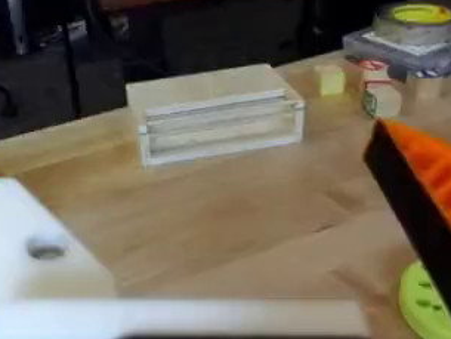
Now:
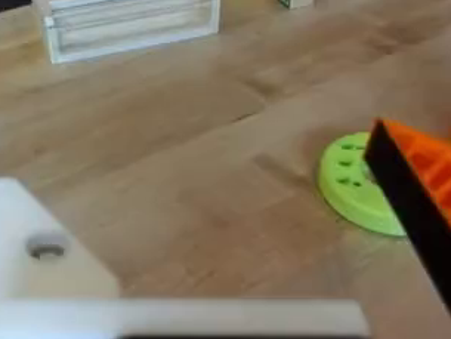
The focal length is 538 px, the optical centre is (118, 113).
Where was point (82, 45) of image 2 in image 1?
[172, 149]
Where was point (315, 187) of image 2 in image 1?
[396, 307]
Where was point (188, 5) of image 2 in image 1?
[272, 115]
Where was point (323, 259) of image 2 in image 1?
out of view
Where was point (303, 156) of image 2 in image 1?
[384, 273]
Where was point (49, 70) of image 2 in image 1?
[140, 172]
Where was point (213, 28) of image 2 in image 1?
[297, 137]
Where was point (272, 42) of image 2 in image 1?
[356, 153]
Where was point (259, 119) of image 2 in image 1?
[340, 232]
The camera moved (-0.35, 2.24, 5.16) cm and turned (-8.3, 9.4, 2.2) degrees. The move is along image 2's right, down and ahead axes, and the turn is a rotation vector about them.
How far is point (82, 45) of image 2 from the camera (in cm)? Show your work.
Match in image 1: (172, 149)
Lens distortion: small
Corrected for the turn = (172, 149) rotated by (8.3, -9.4, -2.2) degrees = (83, 70)
Parallax in y = 70 - 45 = 25 px
Pixels from centre = 70 - 113 = -43 px
Depth = (focal length · move down - pixels from centre · move ahead) / parallax = (538 · 2.24 - (-43) · 5.16) / 25 = (1205.12 - (-221.88)) / 25 = 1427 / 25 = 57.1 cm
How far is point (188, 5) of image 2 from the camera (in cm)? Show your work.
Match in image 1: (272, 115)
Lens distortion: small
Corrected for the turn = (272, 115) rotated by (8.3, -9.4, -2.2) degrees = (179, 33)
Parallax in y = 33 - 5 = 28 px
Pixels from centre = 33 - 113 = -80 px
Depth = (focal length · move down - pixels from centre · move ahead) / parallax = (538 · 2.24 - (-80) · 5.16) / 28 = (1205.12 - (-412.8)) / 28 = 1617.92 / 28 = 57.8 cm
